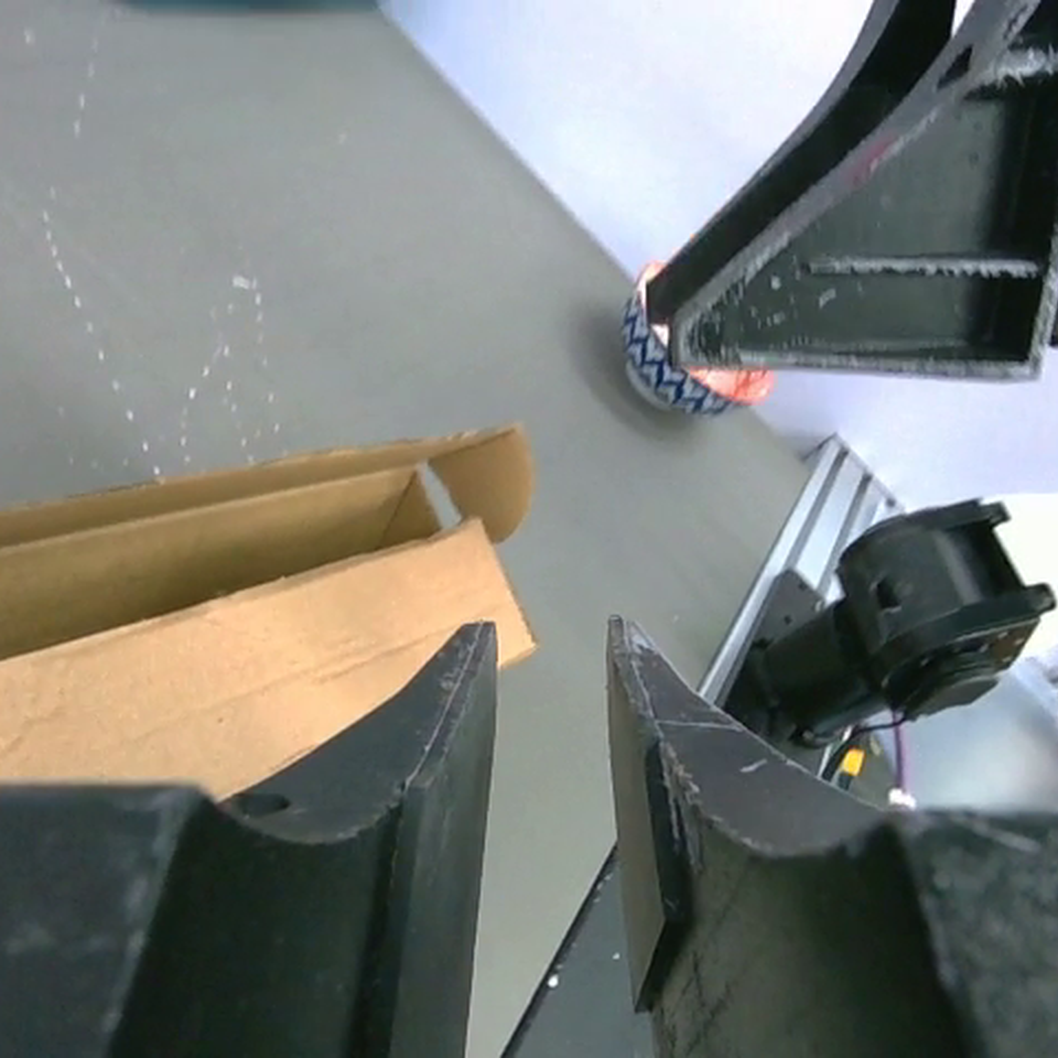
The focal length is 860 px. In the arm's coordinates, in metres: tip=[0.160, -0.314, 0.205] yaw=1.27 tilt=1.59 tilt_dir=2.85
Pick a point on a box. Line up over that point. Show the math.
Box: pixel (190, 629)
Where the gripper would land: (207, 922)
Error right in the image ~ -0.045 m
Error up in the image ~ 0.037 m
Image right, in the arm's axes = (cos(yaw), sin(yaw)) = (cos(1.27), sin(1.27)) = (0.296, 0.955)
Image up, in the arm's axes = (-sin(yaw), cos(yaw)) = (-0.955, 0.296)
Move = error right * image right + error up * image up = -0.045 * (0.296, 0.955) + 0.037 * (-0.955, 0.296) = (-0.049, -0.032) m
Goal = tip + move = (0.160, -0.314) + (-0.049, -0.032) = (0.111, -0.346) m
Length of the move = sqrt((-0.049)**2 + (-0.032)**2) = 0.059 m
Lined up to begin with (within 0.02 m)? 0.059 >= 0.02, so no
